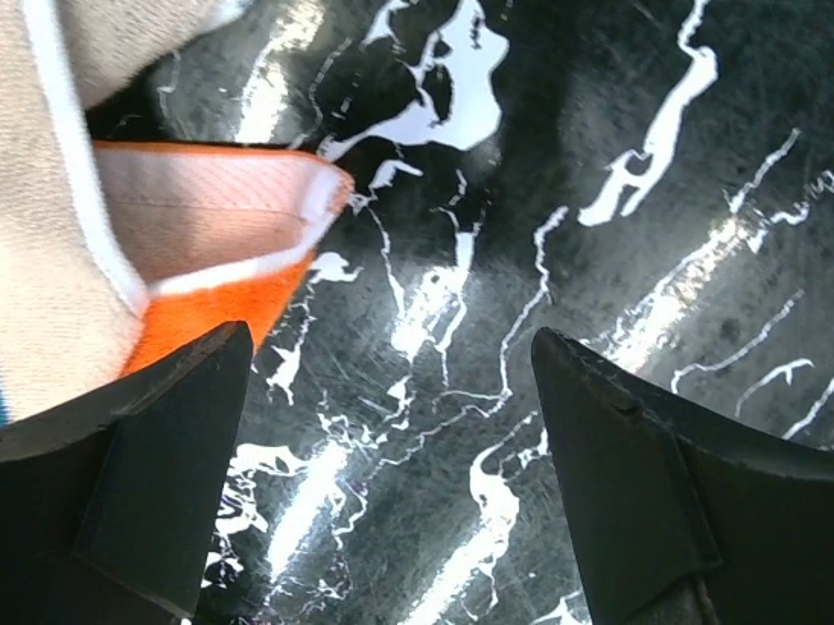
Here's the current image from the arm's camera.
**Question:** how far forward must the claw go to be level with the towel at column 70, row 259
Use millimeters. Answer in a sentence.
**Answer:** The axial distance from the jaws to the towel at column 70, row 259 is 10 mm.

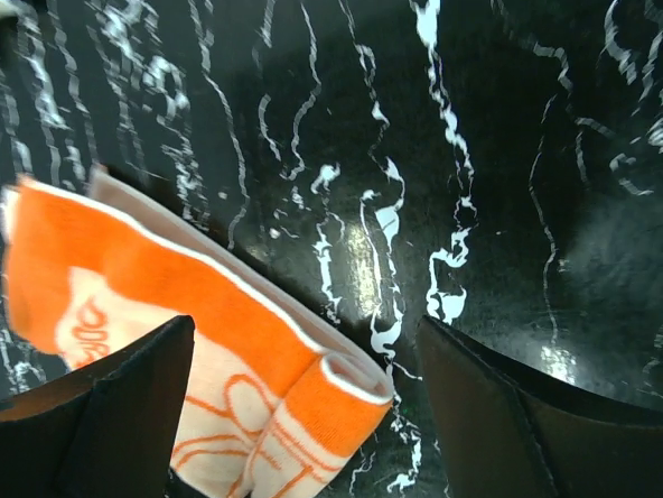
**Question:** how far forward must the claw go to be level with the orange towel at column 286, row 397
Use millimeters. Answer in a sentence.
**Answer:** The axial distance from the jaws to the orange towel at column 286, row 397 is 36 mm.

